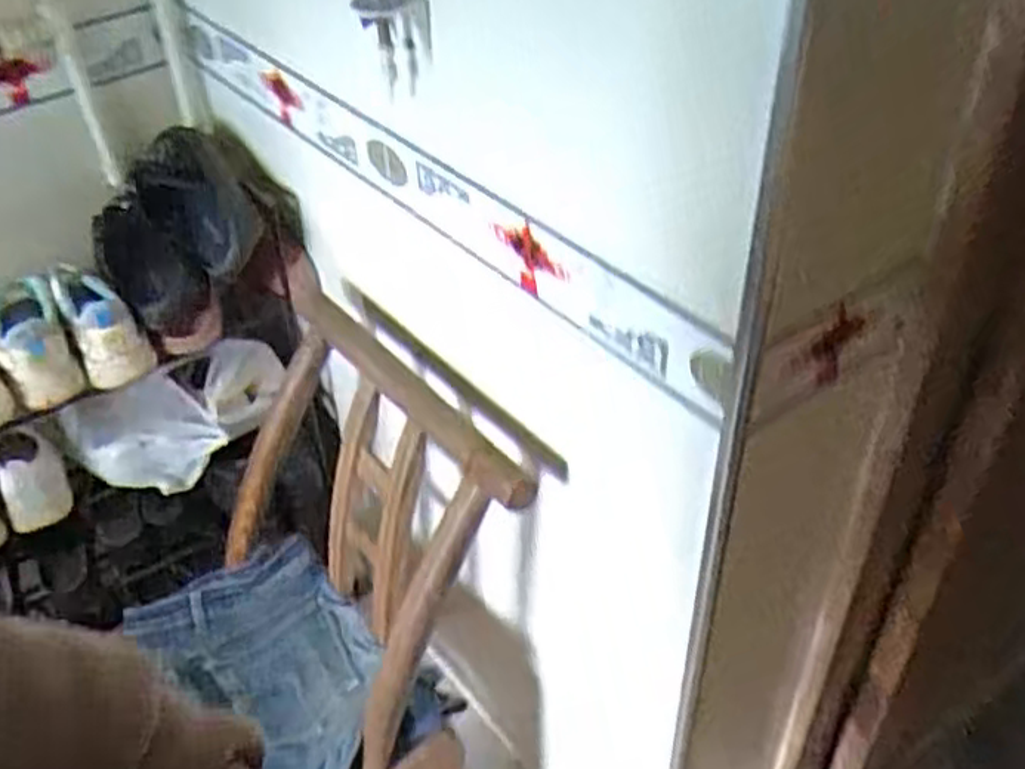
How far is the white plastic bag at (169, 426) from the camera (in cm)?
128.6
